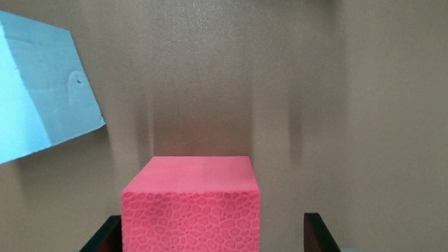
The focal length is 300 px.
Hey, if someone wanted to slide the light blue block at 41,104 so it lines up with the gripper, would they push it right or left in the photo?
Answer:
right
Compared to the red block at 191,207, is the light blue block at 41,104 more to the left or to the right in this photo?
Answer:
left
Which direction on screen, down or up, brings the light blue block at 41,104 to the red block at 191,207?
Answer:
down
